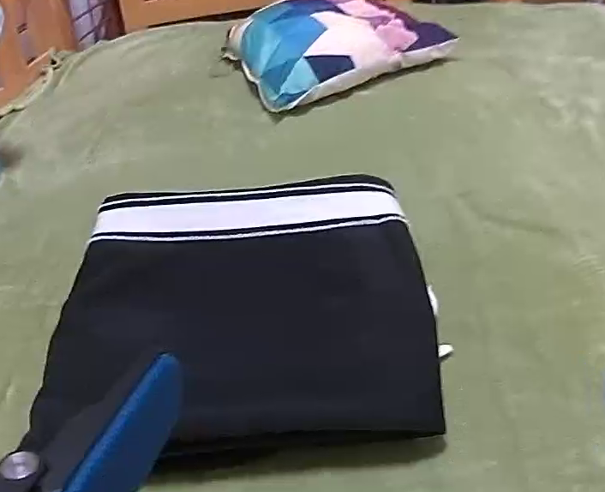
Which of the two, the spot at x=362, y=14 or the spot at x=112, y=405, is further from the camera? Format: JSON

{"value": "spot at x=362, y=14"}

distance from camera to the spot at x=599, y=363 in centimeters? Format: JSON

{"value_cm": 36.8}

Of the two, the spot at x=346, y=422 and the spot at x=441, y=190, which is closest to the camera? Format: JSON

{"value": "spot at x=346, y=422"}

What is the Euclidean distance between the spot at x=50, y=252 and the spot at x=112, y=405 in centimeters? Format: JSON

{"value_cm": 57.1}

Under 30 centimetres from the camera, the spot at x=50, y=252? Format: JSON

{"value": false}

